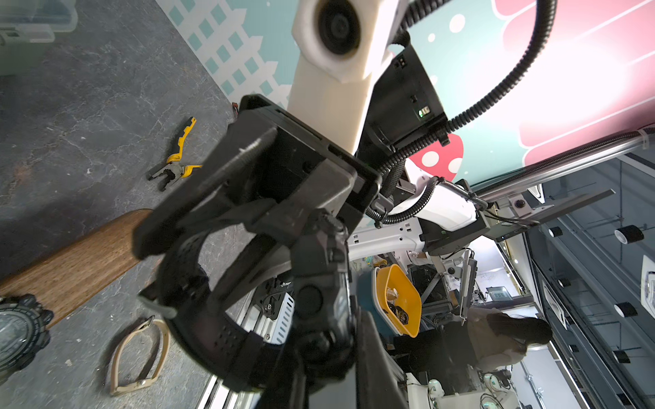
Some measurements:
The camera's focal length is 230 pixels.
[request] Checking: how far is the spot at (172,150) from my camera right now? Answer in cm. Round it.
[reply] ~42 centimetres
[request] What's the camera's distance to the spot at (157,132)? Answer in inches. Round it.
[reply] ~16 inches
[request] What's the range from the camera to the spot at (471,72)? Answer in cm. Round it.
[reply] ~54 centimetres
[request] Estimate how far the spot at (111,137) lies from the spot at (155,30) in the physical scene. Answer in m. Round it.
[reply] ~0.29 metres
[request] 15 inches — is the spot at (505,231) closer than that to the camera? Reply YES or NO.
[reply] NO
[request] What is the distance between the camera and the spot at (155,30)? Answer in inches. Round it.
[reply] ~19 inches
